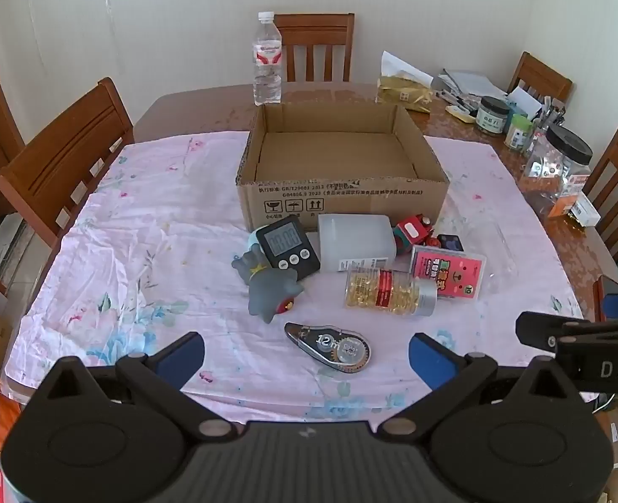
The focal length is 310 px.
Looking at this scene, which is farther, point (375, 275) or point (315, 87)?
point (315, 87)

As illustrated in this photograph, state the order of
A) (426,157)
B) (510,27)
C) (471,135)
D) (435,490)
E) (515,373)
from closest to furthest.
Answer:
1. (435,490)
2. (515,373)
3. (426,157)
4. (471,135)
5. (510,27)

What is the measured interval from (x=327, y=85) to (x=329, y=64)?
24.24 inches

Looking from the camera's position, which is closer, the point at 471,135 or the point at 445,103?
the point at 471,135

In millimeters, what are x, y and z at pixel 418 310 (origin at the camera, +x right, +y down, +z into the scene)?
(107, 57, 290)

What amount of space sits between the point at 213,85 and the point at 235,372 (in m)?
1.417

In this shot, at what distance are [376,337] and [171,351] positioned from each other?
0.232 metres

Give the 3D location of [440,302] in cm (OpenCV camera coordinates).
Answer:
(14.6, 5.5, 32.5)

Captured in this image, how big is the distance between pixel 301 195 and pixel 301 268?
8.1 centimetres

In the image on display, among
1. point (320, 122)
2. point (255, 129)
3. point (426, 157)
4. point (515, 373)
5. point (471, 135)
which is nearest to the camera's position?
point (515, 373)

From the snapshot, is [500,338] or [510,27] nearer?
[500,338]

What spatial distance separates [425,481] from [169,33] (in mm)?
1585

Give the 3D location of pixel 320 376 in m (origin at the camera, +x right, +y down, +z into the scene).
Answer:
(0.011, 0.114, 0.273)

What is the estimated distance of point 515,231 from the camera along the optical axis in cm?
39.8

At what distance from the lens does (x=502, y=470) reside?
0.128 feet

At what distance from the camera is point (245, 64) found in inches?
48.64

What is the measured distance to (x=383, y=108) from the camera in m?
0.504

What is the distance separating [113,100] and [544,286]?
0.904 meters

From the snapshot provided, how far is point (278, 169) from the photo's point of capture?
45.2 cm

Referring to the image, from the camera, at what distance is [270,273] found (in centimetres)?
30.1

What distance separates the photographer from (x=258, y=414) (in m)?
0.248

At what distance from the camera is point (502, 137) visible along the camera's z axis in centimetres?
60.0

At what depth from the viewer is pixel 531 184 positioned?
1.429 feet
